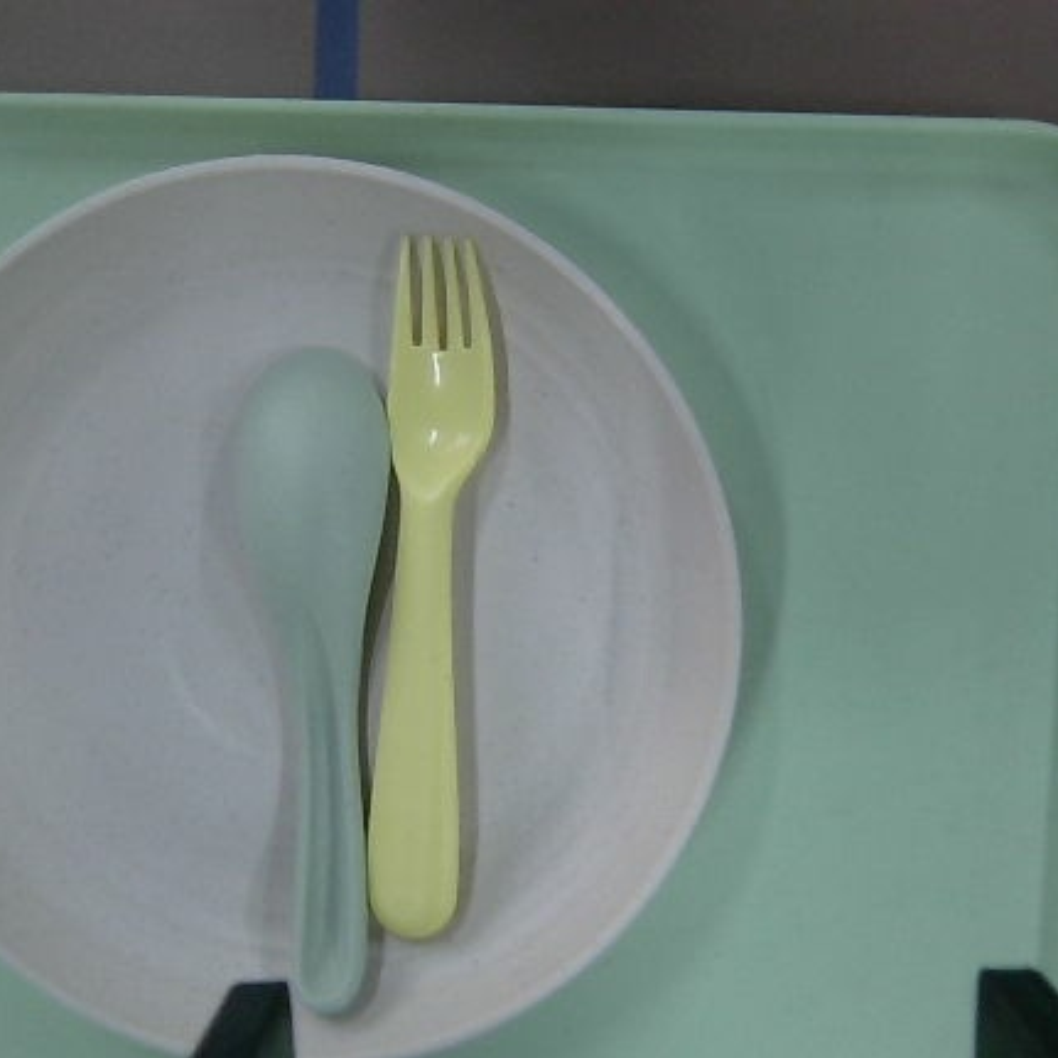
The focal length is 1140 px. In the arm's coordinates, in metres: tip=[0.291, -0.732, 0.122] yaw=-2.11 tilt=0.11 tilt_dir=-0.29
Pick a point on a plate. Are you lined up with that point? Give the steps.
Plate: pixel (60, 676)
Spot straight below the gripper: (610, 833)
Error right in the picture ≈ -0.133 m
Error up in the picture ≈ 0.041 m
Picture right, in the arm's axes = (cos(yaw), sin(yaw)) = (cos(-2.11), sin(-2.11)) = (-0.513, -0.858)
Picture up, in the arm's axes = (-sin(yaw), cos(yaw)) = (0.858, -0.513)
Move = error right × picture right + error up × picture up = -0.133 × (-0.513, -0.858) + 0.041 × (0.858, -0.513) = (0.103, 0.093) m
Goal = tip + move = (0.291, -0.732) + (0.103, 0.093) = (0.394, -0.639) m
Distance to move = √(0.103² + 0.093²) = 0.139 m
Lined up (within 0.02 m)? 0.139 ≥ 0.02, so no
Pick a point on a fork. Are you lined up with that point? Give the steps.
Fork: pixel (443, 342)
Spot straight below the gripper: (610, 833)
Error right in the picture ≈ -0.036 m
Error up in the picture ≈ 0.116 m
Picture right, in the arm's axes = (cos(yaw), sin(yaw)) = (cos(-2.11), sin(-2.11)) = (-0.513, -0.858)
Picture up, in the arm's axes = (-sin(yaw), cos(yaw)) = (0.858, -0.513)
Move = error right × picture right + error up × picture up = -0.036 × (-0.513, -0.858) + 0.116 × (0.858, -0.513) = (0.118, -0.029) m
Goal = tip + move = (0.291, -0.732) + (0.118, -0.029) = (0.409, -0.761) m
Distance to move = √(0.118² + (-0.029)²) = 0.122 m
Lined up (within 0.02 m)? 0.122 ≥ 0.02, so no
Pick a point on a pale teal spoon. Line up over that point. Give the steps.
Pale teal spoon: pixel (310, 443)
Spot straight below the gripper: (610, 833)
Error right in the picture ≈ -0.068 m
Error up in the picture ≈ 0.094 m
Picture right, in the arm's axes = (cos(yaw), sin(yaw)) = (cos(-2.11), sin(-2.11)) = (-0.513, -0.858)
Picture up, in the arm's axes = (-sin(yaw), cos(yaw)) = (0.858, -0.513)
Move = error right × picture right + error up × picture up = -0.068 × (-0.513, -0.858) + 0.094 × (0.858, -0.513) = (0.116, 0.010) m
Goal = tip + move = (0.291, -0.732) + (0.116, 0.010) = (0.407, -0.722) m
Distance to move = √(0.116² + 0.010²) = 0.116 m
Lined up to begin with (within 0.02 m)? 0.116 ≥ 0.02, so no
